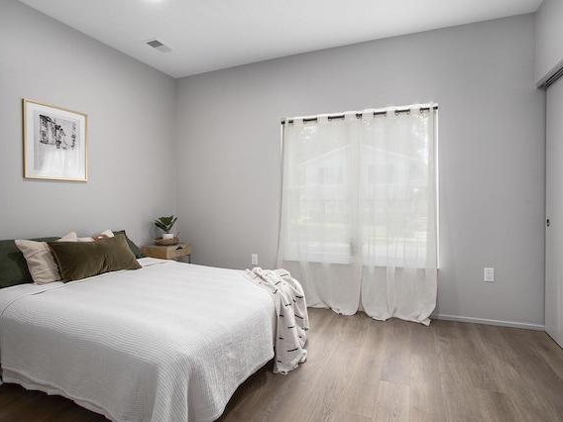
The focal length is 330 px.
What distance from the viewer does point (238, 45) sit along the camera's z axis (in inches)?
134

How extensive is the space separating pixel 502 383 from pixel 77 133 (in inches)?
155

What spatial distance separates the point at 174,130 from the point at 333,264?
106 inches

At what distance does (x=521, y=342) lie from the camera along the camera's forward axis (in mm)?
2563

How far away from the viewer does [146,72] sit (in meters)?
3.88

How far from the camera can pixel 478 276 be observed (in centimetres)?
296

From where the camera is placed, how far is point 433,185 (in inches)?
119

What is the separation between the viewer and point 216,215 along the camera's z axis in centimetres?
410

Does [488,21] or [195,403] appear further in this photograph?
[488,21]

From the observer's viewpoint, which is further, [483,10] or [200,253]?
[200,253]

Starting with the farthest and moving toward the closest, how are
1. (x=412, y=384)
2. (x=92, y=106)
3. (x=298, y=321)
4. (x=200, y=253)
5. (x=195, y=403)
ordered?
1. (x=200, y=253)
2. (x=92, y=106)
3. (x=298, y=321)
4. (x=412, y=384)
5. (x=195, y=403)

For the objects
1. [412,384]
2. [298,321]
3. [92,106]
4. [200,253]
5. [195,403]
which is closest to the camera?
[195,403]

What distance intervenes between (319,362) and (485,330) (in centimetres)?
161

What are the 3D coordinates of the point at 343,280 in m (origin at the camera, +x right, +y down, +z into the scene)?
(0.66, 0.74, 3.41)

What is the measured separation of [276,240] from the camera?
12.4 feet

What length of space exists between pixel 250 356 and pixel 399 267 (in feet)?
6.22

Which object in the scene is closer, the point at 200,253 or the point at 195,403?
the point at 195,403

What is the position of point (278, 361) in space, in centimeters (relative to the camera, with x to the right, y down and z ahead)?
(-2, 101, 219)

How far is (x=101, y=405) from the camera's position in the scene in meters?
1.54

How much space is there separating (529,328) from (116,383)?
10.6ft

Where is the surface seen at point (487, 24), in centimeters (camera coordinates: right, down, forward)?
(187, -169, 289)

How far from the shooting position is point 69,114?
306 cm

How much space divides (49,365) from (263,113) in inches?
118
